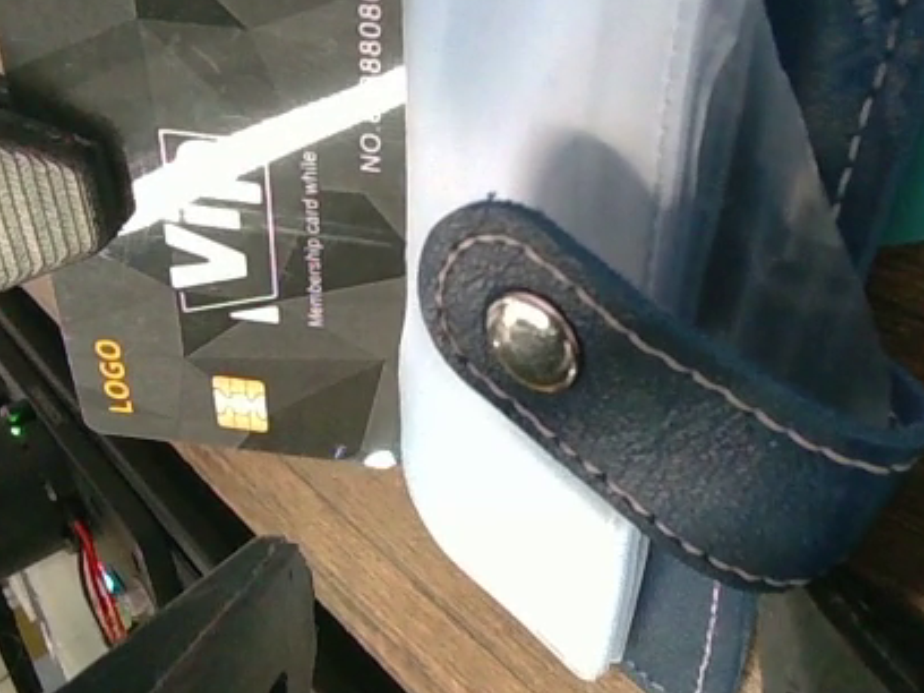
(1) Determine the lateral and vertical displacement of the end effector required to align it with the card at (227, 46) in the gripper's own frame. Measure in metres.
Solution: Left: 0.039 metres, up: 0.050 metres
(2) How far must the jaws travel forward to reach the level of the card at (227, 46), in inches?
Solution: About 1.6 inches
